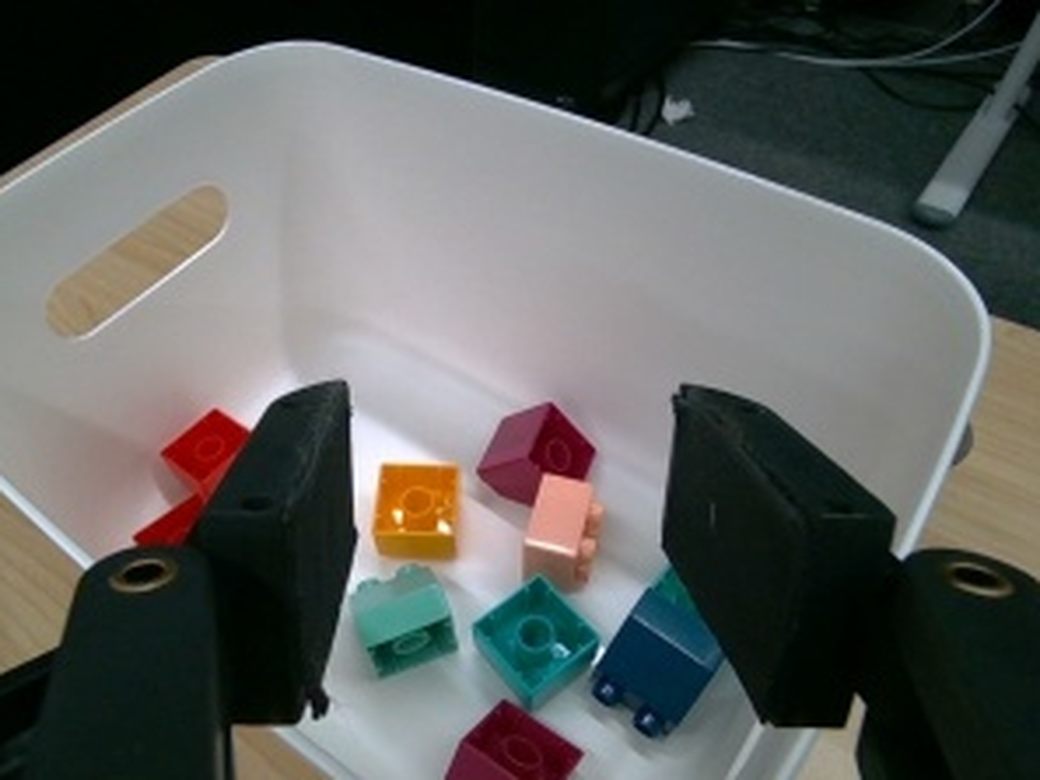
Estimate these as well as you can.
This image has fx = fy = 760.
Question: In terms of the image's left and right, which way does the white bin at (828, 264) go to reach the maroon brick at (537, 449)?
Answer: Left

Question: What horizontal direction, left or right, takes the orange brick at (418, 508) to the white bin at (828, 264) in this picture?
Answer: Right

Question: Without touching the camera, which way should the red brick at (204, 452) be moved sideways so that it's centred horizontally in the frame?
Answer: Right

